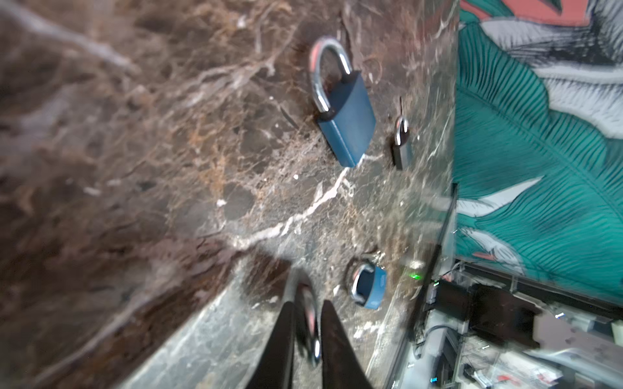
Between the smaller black padlock seen at (401,149) and the silver shackle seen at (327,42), the one closer to the gripper's fingertips is the silver shackle.
Keeping the gripper fixed, to line up with it the dark padlock seen at (347,122) would have to be pushed in this view to the left.
Looking at the image, the dark padlock seen at (347,122) is positioned relative to the silver shackle in this vertical direction: down.
